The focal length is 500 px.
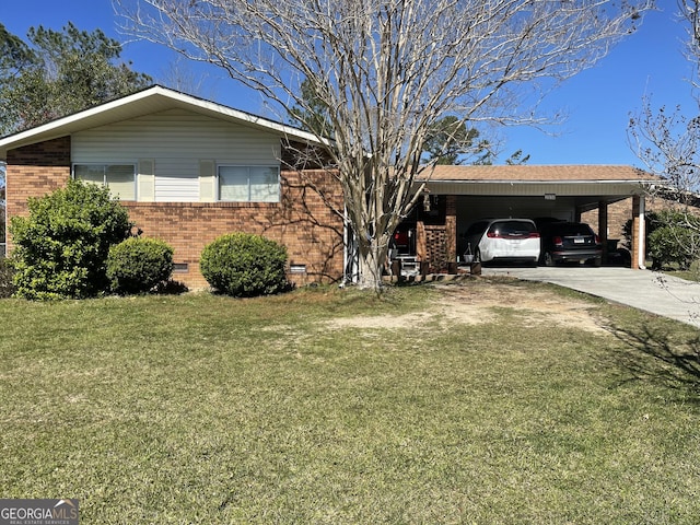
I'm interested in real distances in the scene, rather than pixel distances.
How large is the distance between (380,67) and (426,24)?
1.14m

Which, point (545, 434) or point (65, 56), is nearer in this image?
point (545, 434)

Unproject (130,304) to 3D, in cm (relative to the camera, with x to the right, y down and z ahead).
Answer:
(-400, 77, 907)

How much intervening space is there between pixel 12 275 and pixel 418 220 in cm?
1051

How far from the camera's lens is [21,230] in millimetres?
9180

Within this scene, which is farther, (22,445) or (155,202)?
(155,202)

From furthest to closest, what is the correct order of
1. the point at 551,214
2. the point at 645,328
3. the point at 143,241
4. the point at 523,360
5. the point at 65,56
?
the point at 65,56 > the point at 551,214 > the point at 143,241 > the point at 645,328 > the point at 523,360

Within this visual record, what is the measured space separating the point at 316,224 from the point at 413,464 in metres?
8.99

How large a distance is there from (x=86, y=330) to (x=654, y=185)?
708 centimetres

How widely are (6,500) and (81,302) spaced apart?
7256 mm

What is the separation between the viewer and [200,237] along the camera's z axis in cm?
1174

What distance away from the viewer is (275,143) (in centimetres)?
1174

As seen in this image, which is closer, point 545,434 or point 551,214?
point 545,434

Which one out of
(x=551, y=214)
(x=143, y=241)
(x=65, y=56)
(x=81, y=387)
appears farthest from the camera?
(x=65, y=56)

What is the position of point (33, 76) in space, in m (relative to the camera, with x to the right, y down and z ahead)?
(-14.46, -8.51, 22.72)

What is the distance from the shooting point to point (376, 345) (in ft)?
20.6

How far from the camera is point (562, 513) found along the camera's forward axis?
2611mm

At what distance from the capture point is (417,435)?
3533 mm

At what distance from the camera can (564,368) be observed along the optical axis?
5234 mm

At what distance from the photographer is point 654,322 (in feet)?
24.7

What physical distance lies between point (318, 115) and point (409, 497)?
9311 millimetres

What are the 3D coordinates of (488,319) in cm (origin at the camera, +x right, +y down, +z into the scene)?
(219, 91, 789)

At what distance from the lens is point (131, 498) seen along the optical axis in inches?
107
